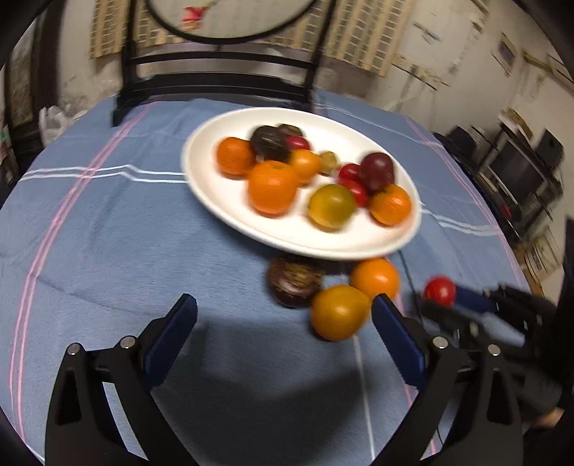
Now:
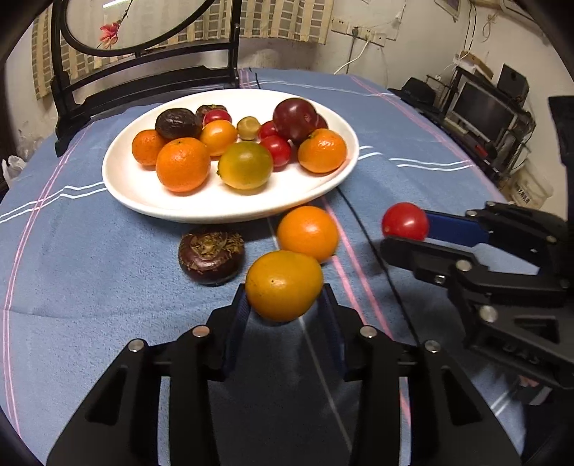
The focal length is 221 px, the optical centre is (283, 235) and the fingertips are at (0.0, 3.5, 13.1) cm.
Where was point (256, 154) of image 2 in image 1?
[347, 201]
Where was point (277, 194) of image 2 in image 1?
[354, 238]
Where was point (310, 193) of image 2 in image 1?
[385, 248]
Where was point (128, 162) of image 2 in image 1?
[207, 163]
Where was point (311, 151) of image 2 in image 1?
[385, 206]
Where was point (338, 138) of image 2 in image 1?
[407, 198]
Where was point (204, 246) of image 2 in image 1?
[297, 274]
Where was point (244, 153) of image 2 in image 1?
[337, 196]
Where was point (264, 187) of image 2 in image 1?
[342, 228]
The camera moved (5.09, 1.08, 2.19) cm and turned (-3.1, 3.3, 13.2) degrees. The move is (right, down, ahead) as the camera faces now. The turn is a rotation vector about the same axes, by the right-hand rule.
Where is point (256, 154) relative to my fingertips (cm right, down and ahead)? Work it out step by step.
In image 1: (347, 201)
Lens distortion: small
Without the rotation = (347, 201) rotated by (3.1, -3.3, -13.2) degrees = (323, 177)
Shift in x = 323 - 256 = 67 px
Pixels from centre = 323 - 283 = 40 px
Depth = (focal length × move right - pixels from centre × move ahead) / shift = (221 × 5.09 - 40 × 2.19) / 67 = (1124.89 - 87.6) / 67 = 1037.29 / 67 = 15.5 cm
Right of the camera ≈ -2.0 cm
Down from the camera ≈ -6.0 cm
Offset = (right, down, depth) - fingertips = (-2.0, -6.0, 15.5) - (0.0, 3.5, 13.1) = (-2.0, -9.5, 2.4) cm
Is that point where the fingertips would close? no
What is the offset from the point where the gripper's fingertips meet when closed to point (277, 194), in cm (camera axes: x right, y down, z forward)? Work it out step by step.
In image 1: (354, 238)
Lens distortion: small
Without the rotation = (354, 238) rotated by (3.1, -3.3, -13.2) degrees = (338, 212)
Shift in x = 338 - 277 = 61 px
Pixels from centre = 338 - 283 = 55 px
Depth = (focal length × move right - pixels from centre × move ahead) / shift = (221 × 5.09 - 55 × 2.19) / 61 = (1124.89 - 120.45) / 61 = 1004.44 / 61 = 16.5 cm
Right of the camera = (x - centre x) × depth / focal length = (277 - 283) × 16.5 / 221 = -0.4 cm
Down from the camera = (y - centre y) × depth / focal length = (194 - 235) × 16.5 / 221 = -3.1 cm
Offset = (right, down, depth) - fingertips = (-0.4, -3.1, 16.5) - (0.0, 3.5, 13.1) = (-0.4, -6.6, 3.4) cm
Is that point where the fingertips would close? no
